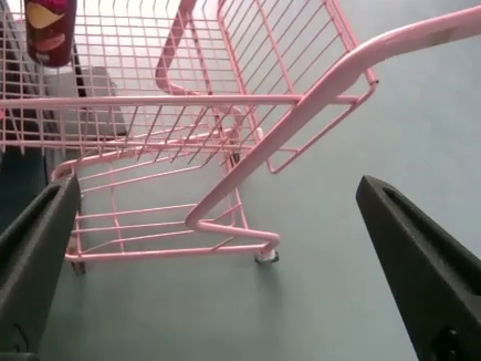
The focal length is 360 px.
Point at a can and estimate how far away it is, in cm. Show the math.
Position in the image: (50, 31)
Opposite edges: (27, 34), (73, 34)
Apparent size = 73 - 27 = 46 px
Physical size ≈ 6.2 cm
Depth = focal length * physical size / apparent size = 360 * 6.2 / 46 = 48.5 cm
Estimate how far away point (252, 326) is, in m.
1.059
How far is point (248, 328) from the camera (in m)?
1.054
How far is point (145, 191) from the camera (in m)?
1.168
